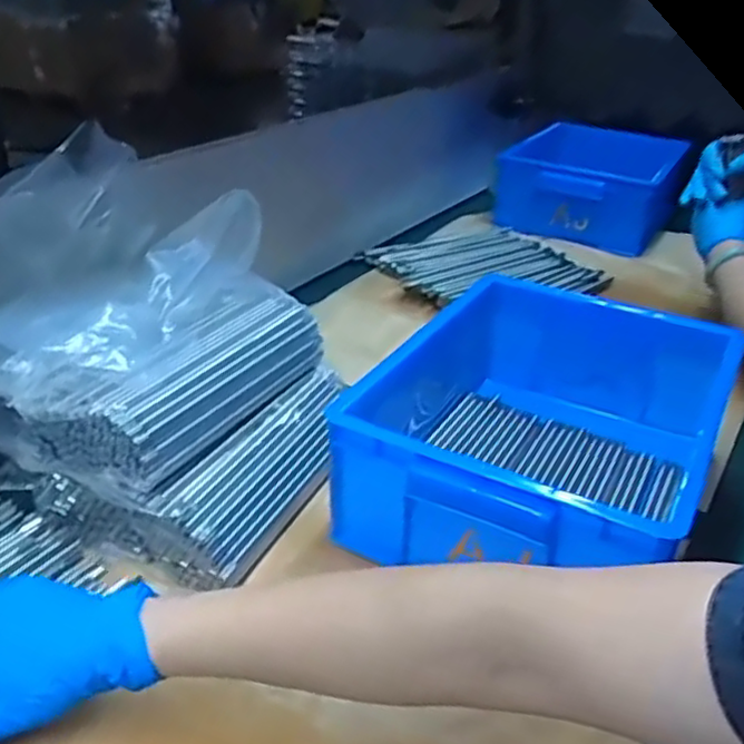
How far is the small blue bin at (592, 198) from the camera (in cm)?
133.6
